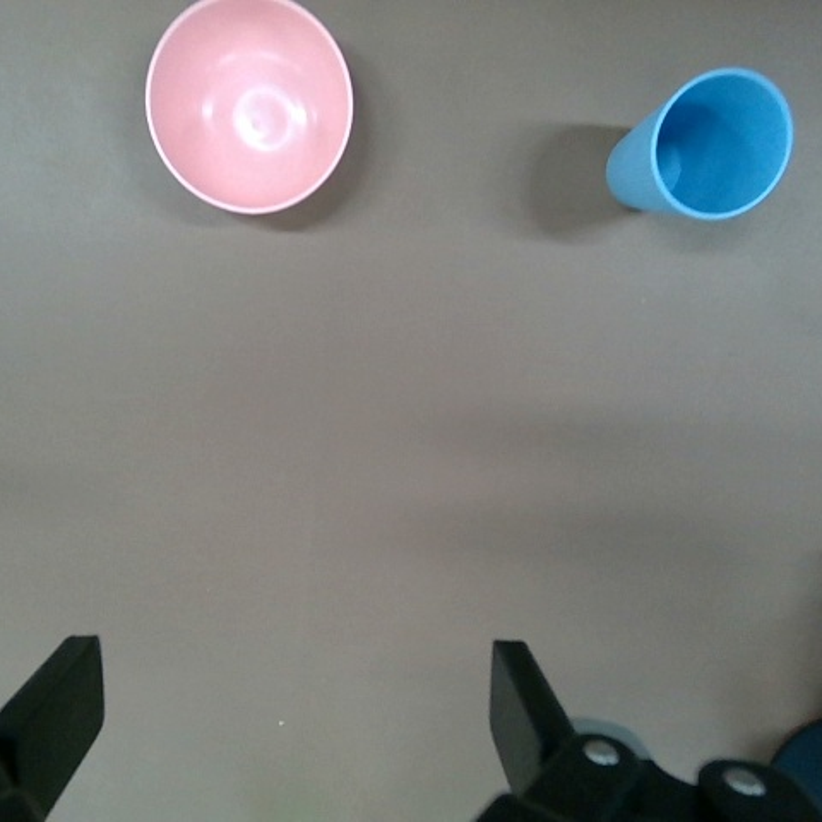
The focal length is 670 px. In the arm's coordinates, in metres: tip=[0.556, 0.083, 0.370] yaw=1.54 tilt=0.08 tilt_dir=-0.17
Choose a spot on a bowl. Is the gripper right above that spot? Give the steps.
Bowl: pixel (249, 93)
Where the gripper would land: (334, 397)
Gap right in the image ≈ -0.057 m
Gap up in the image ≈ 0.221 m
Image right, in the arm's axes = (cos(yaw), sin(yaw)) = (cos(1.54), sin(1.54)) = (0.031, 1.000)
Image up, in the arm's axes = (-sin(yaw), cos(yaw)) = (-1.000, 0.031)
Move = gap right * image right + gap up * image up = -0.057 * (0.031, 1.000) + 0.221 * (-1.000, 0.031) = (-0.223, -0.050) m
New position = tip + move = (0.556, 0.083) + (-0.223, -0.050) = (0.333, 0.033) m
Distance to move = sqrt((-0.223)^2 + (-0.050)^2) = 0.229 m
Lined up (within 0.02 m)? 0.229 >= 0.02, so no
